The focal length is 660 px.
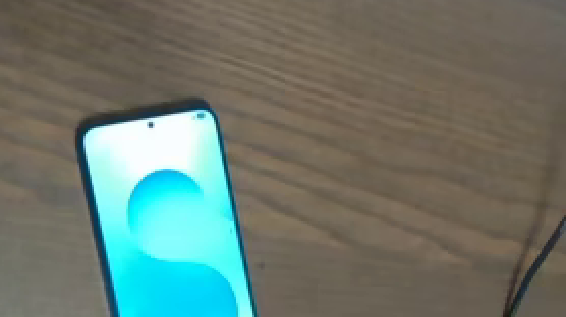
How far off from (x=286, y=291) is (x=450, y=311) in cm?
12.8

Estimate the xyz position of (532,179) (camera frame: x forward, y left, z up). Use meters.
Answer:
(0.495, -0.168, -0.016)

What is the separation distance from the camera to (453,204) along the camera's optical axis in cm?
44.8

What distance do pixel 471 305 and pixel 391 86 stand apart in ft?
0.49

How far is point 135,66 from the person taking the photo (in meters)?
0.33

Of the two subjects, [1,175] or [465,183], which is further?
[465,183]

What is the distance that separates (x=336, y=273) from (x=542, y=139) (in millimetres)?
205

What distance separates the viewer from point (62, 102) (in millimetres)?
303

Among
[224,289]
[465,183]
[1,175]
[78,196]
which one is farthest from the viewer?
[465,183]

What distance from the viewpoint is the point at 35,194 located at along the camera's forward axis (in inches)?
11.44

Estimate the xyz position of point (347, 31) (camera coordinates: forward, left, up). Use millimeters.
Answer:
(411, -36, 75)

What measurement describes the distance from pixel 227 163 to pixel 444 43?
191 mm

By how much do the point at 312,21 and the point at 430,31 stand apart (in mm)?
94

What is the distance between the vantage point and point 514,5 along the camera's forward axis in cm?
50.2

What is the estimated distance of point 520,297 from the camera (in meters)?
0.47

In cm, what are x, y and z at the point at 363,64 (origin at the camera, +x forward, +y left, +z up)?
(41.5, -4.5, 5.6)

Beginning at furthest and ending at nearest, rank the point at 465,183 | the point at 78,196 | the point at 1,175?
1. the point at 465,183
2. the point at 78,196
3. the point at 1,175

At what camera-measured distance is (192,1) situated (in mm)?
350

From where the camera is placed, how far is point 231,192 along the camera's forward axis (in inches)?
13.43

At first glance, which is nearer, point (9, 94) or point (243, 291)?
point (9, 94)

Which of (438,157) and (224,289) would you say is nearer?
(224,289)

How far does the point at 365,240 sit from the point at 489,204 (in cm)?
11.0

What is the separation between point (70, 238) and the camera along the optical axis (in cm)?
29.8
